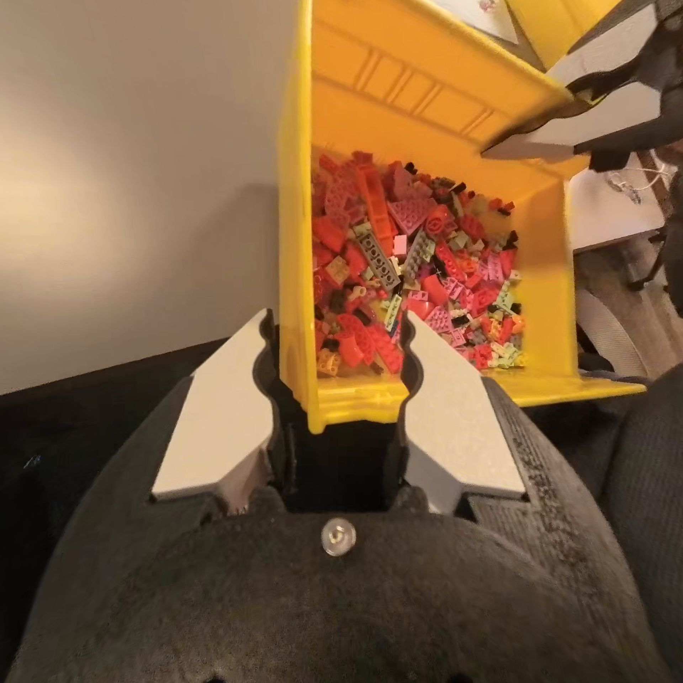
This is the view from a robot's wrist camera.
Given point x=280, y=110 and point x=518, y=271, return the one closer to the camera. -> point x=280, y=110
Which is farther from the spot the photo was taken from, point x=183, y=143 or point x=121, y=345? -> point x=183, y=143
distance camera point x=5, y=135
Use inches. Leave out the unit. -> 6.7
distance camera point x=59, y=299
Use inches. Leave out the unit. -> 6.5
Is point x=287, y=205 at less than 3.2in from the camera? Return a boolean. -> false
